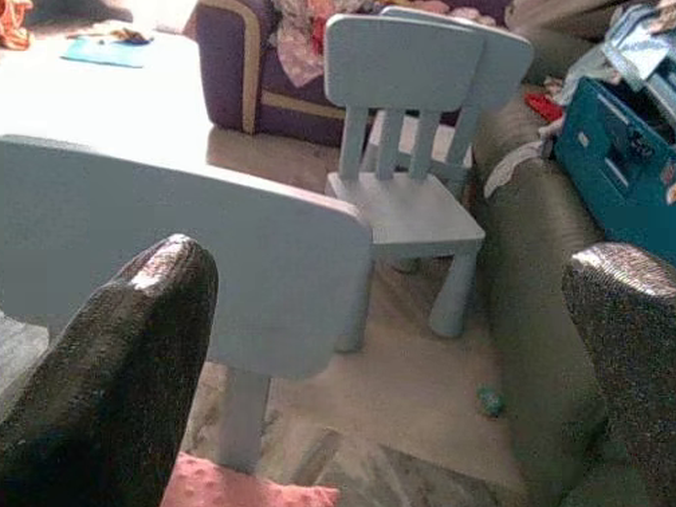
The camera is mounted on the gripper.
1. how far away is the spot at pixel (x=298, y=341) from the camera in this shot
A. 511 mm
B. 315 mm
A
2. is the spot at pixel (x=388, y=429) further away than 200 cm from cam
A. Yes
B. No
B
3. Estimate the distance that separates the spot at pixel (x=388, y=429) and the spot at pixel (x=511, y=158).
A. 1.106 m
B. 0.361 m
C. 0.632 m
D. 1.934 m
C
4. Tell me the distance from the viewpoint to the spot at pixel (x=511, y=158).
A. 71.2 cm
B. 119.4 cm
B
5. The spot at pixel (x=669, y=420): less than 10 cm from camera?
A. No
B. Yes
B
